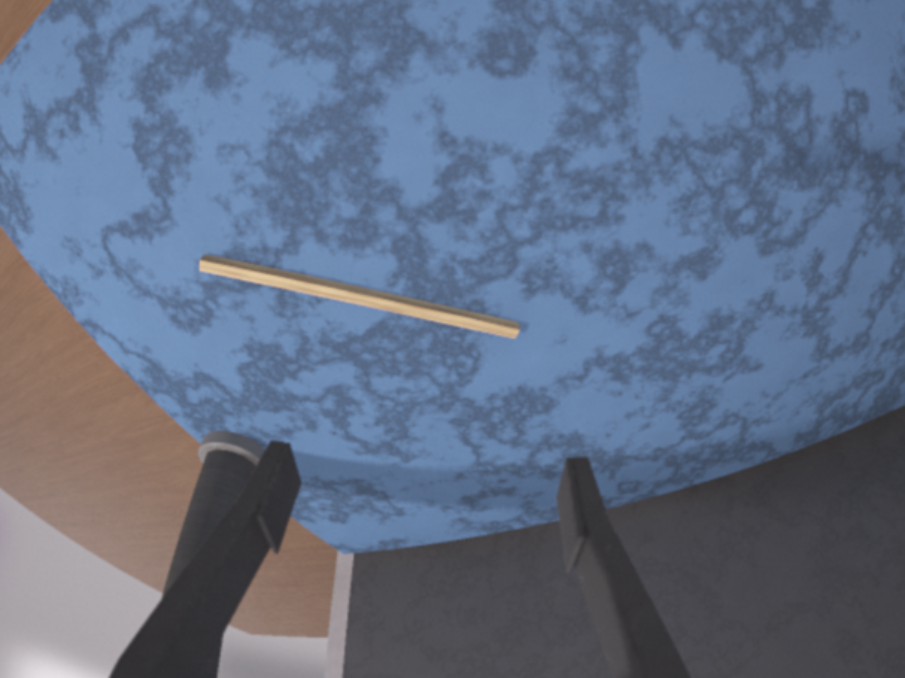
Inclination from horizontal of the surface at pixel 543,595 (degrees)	90
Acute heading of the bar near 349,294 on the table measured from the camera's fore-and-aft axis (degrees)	74
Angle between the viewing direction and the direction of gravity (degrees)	42
